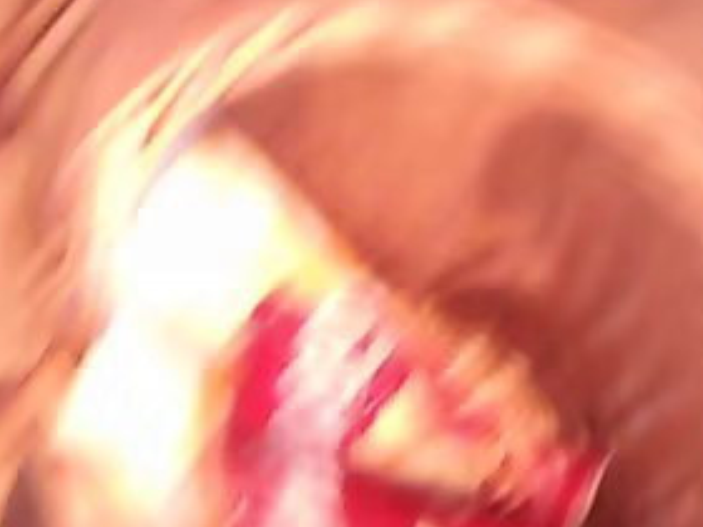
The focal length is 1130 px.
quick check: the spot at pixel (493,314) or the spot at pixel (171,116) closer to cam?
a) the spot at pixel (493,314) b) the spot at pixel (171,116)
b
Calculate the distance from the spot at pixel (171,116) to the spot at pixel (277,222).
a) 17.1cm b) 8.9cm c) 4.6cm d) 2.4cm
c
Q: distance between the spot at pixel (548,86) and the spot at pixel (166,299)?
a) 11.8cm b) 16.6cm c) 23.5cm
a
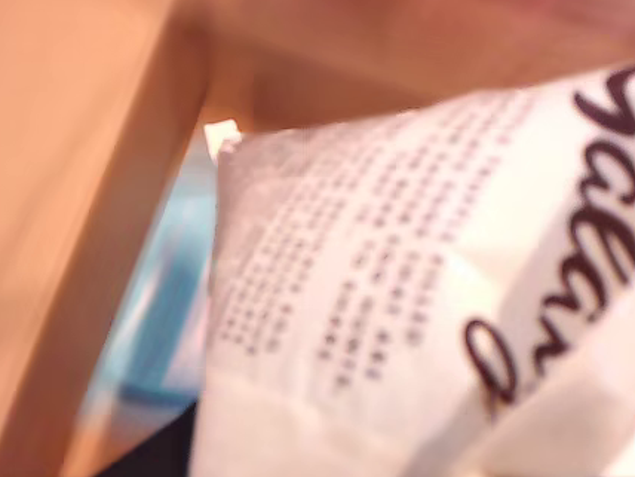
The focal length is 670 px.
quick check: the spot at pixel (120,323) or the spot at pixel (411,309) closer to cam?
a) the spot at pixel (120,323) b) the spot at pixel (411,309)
b
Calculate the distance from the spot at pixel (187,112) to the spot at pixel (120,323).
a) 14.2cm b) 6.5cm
b
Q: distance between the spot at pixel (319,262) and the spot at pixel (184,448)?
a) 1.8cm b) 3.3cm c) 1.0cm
b
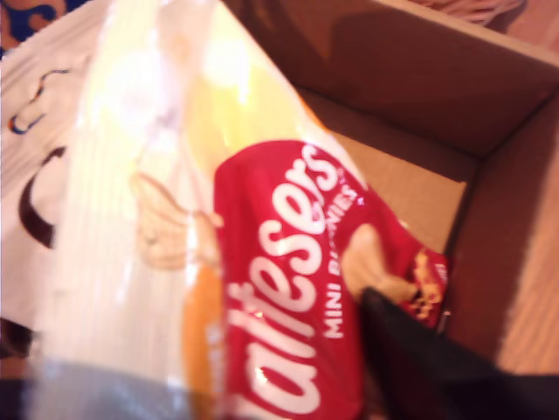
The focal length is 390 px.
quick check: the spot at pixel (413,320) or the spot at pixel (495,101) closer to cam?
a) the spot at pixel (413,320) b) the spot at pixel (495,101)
a
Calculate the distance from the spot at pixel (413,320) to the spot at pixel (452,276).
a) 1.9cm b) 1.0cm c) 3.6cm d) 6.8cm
d
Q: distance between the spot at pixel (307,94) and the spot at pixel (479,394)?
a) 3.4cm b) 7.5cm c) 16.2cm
c
